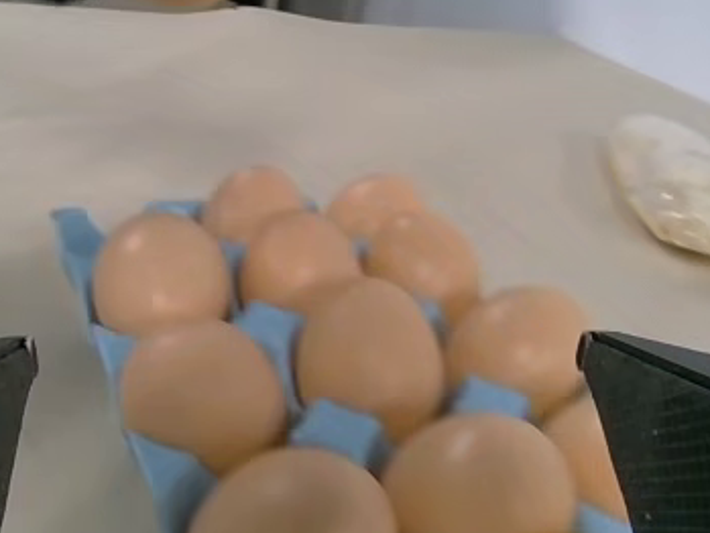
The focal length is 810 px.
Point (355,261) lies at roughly 27cm from the camera.
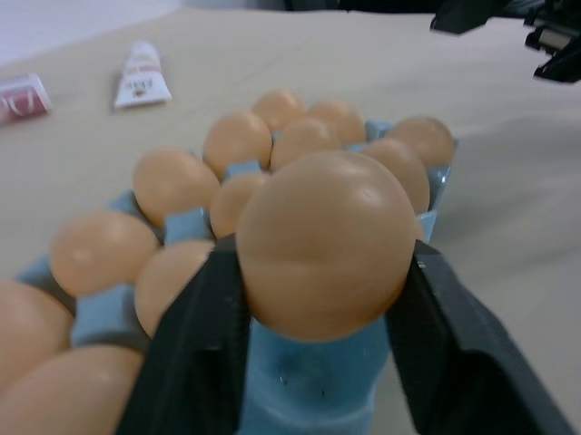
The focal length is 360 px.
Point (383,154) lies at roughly 18cm from the camera.
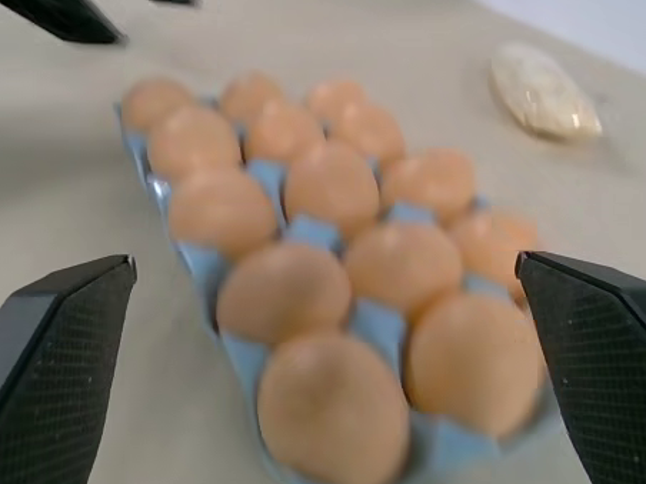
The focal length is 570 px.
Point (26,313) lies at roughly 7cm from the camera.
